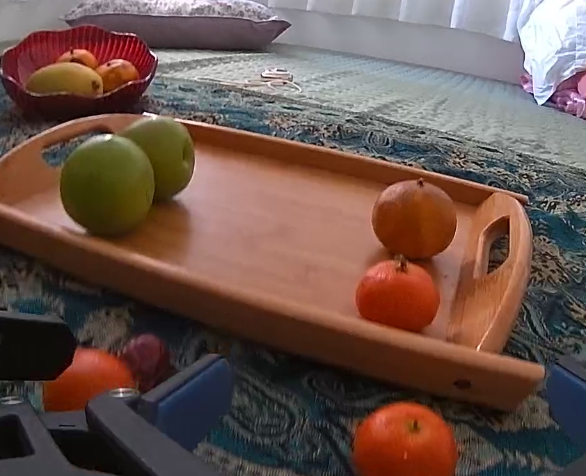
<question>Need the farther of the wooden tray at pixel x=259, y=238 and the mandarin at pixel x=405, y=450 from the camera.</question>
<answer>the wooden tray</answer>
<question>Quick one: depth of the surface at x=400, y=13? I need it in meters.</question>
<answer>about 1.649 meters</answer>
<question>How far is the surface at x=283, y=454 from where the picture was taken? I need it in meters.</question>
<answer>about 0.180 meters</answer>
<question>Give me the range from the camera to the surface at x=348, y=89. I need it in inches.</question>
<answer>about 38.6 inches</answer>
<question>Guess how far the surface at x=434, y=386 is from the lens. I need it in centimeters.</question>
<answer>about 20.7 centimeters</answer>
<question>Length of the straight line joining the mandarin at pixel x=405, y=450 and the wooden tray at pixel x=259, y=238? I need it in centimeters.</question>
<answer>about 19.2 centimeters</answer>
